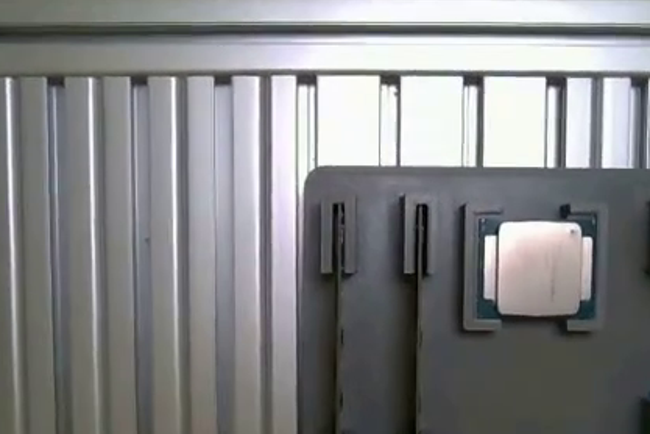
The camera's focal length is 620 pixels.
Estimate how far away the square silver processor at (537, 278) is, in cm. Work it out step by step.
Physical size ≈ 4.2 cm
Edges: (537, 222), (537, 316)
Size in the image = 316 - 222 = 94 px
Depth = focal length * physical size / size in the image = 620 * 4.2 / 94 = 27.7 cm
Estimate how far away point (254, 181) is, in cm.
29.6
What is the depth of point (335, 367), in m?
0.292
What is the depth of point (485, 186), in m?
0.287
